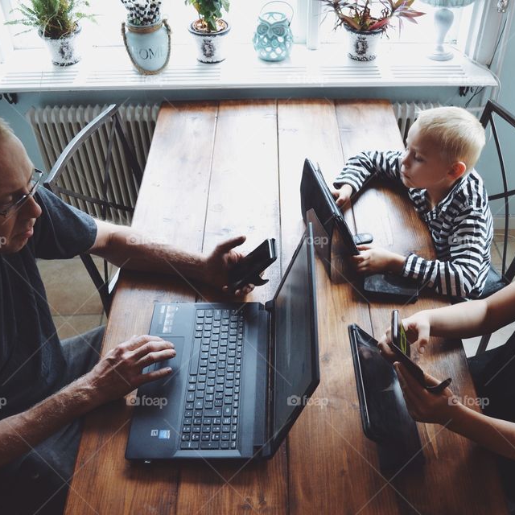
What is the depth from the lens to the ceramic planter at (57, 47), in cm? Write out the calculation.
Edge pixels: (38, 33), (80, 33)
Actual span parallel to the image plane ≈ 16.9 cm
Apparent span = 80 − 38 = 42 px
Focal length ≈ 560 px
Distance = focal length × actual span ÷ apparent span = 560 × 16.9 ÷ 42 = 225.3 cm
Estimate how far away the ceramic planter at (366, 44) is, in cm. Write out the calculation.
Edge pixels: (346, 31), (383, 31)
Actual span parallel to the image plane ≈ 15.7 cm
Apparent span = 383 − 346 = 37 px
Distance = focal length × actual span ÷ apparent span = 560 × 15.7 ÷ 37 = 237.6 cm
